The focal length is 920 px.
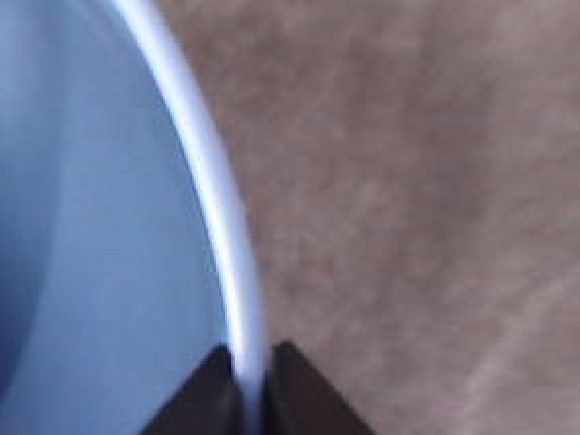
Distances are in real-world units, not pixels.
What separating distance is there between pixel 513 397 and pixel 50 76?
0.376 ft

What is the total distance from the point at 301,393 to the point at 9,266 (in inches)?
2.63

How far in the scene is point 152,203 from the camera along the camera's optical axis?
13.7cm

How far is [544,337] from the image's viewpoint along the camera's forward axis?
193 millimetres

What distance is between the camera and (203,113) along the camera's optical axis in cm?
11.1

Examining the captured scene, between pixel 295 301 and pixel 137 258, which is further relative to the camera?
pixel 295 301

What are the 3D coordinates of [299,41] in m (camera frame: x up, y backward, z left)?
(0.045, -0.233, -0.002)

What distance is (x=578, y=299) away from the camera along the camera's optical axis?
0.190 metres

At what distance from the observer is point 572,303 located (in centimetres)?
19.1

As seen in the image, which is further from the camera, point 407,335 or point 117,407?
point 407,335

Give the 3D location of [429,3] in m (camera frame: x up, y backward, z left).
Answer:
(0.051, -0.216, -0.033)

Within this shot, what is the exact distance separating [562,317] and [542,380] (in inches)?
0.53

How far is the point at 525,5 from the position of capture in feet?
0.669

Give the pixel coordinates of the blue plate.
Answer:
(74, 180)

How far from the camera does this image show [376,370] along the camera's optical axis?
210mm

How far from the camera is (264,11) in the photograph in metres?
0.240

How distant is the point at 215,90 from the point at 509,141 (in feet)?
0.270
